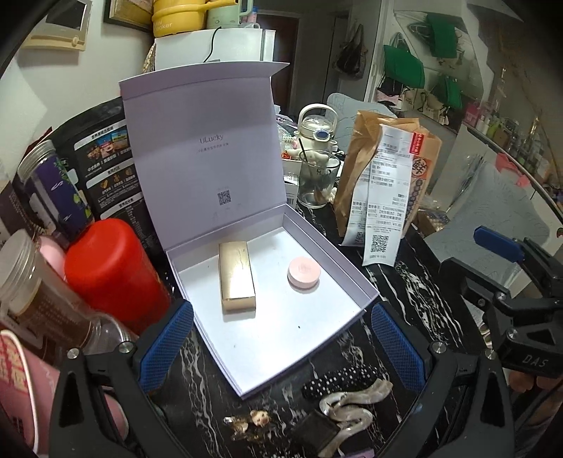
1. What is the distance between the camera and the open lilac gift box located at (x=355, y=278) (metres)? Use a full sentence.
The z-distance from the camera to the open lilac gift box located at (x=355, y=278) is 0.298 metres.
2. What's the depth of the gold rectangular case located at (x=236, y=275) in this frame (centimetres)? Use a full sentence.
The camera sees the gold rectangular case located at (x=236, y=275) at a depth of 28.6 centimetres.
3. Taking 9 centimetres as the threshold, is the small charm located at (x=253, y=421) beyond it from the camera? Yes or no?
Yes
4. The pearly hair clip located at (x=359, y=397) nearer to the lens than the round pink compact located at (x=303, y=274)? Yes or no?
Yes
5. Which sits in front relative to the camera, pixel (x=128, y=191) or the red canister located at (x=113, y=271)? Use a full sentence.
Depth-wise, of pixel (x=128, y=191) and the red canister located at (x=113, y=271), the nearer is the red canister located at (x=113, y=271).
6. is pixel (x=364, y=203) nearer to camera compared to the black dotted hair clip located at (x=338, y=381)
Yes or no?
No
